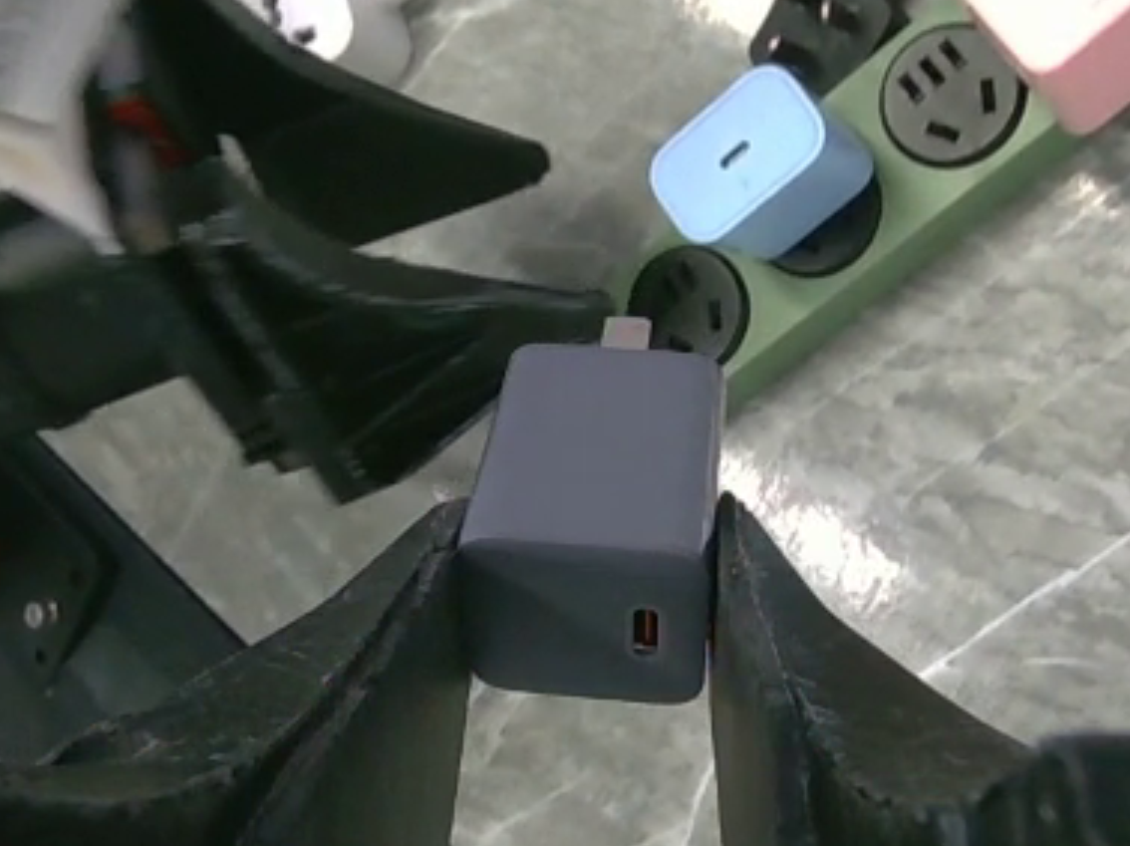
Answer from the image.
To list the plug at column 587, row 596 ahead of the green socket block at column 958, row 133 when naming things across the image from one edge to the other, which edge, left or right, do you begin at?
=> left
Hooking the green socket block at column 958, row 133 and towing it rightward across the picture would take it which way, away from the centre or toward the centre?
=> away from the centre
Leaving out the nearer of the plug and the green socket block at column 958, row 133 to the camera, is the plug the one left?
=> no
